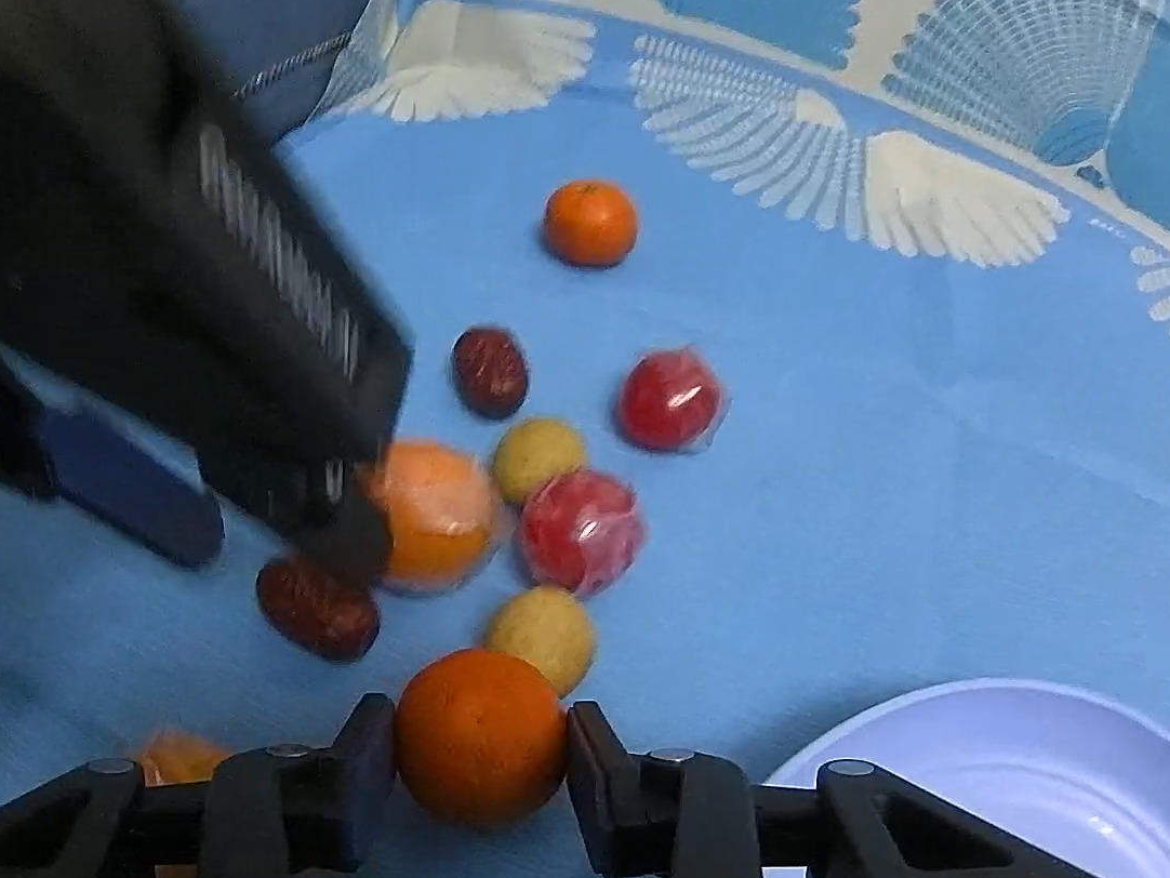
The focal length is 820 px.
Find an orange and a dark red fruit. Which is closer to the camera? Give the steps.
Orange: pixel (479, 718), depth ≈ 12.9 cm
Dark red fruit: pixel (491, 376), depth ≈ 25.1 cm
Depths: 12.9 < 25.1
Closer: orange
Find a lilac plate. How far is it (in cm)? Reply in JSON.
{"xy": [1062, 767], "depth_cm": 16.3}
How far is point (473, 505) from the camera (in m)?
0.199
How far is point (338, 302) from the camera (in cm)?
9.2
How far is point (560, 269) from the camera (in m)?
0.313
